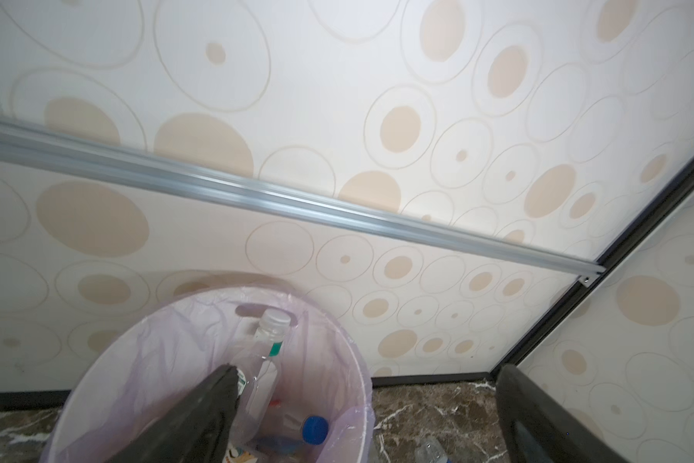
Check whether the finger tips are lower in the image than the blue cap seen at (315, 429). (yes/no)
No.
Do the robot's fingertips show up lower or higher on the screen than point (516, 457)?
The robot's fingertips are higher in the photo.
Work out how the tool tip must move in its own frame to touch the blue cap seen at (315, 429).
The hand-frame displacement from the fingertips to the blue cap seen at (315, 429) is 0.068 metres to the left, 0.298 metres down and 0.143 metres forward.
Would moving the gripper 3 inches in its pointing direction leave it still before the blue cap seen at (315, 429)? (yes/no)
Yes
